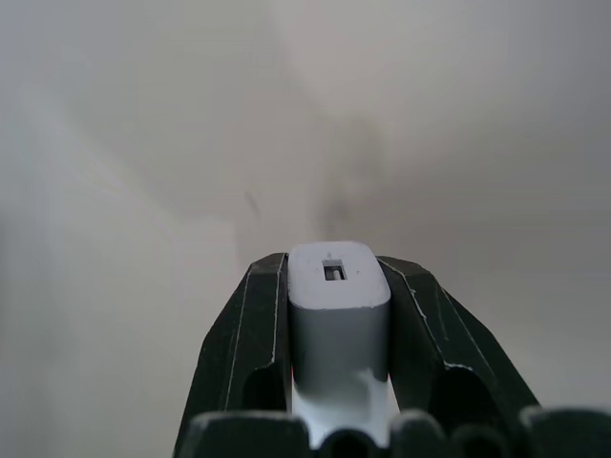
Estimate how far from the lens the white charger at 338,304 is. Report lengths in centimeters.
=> approximately 7.4 cm
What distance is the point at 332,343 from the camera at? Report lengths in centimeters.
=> approximately 7.6 cm
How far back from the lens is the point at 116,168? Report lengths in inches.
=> approximately 5.6 in
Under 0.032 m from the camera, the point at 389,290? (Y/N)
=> N
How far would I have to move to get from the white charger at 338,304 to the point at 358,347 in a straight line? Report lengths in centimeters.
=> approximately 1.0 cm
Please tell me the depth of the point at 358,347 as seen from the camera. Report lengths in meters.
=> approximately 0.076 m
